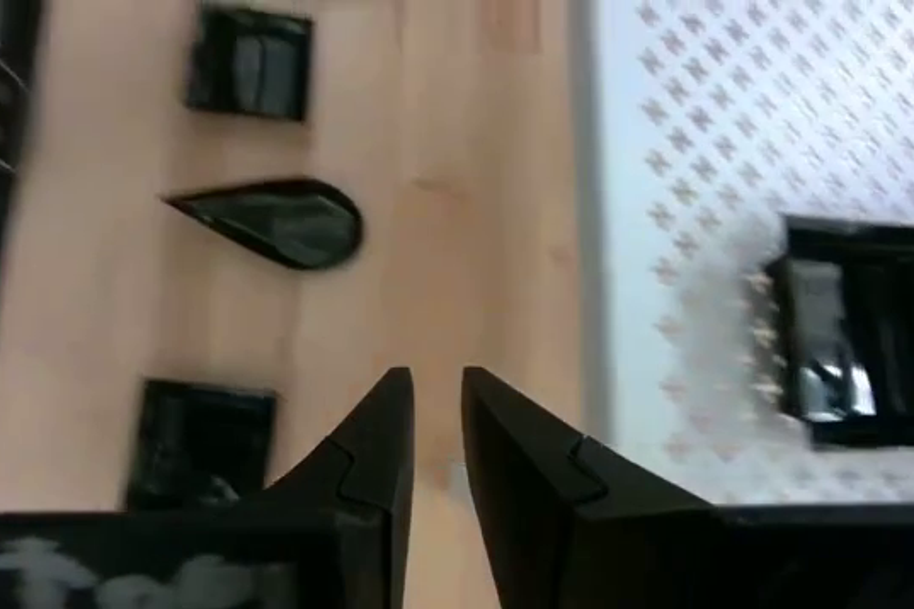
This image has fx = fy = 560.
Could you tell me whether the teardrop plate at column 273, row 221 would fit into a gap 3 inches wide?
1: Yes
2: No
1
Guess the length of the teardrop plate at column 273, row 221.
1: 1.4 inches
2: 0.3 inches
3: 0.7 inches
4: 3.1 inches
4
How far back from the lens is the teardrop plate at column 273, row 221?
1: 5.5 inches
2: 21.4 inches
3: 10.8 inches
3
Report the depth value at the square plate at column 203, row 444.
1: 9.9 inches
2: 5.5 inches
1
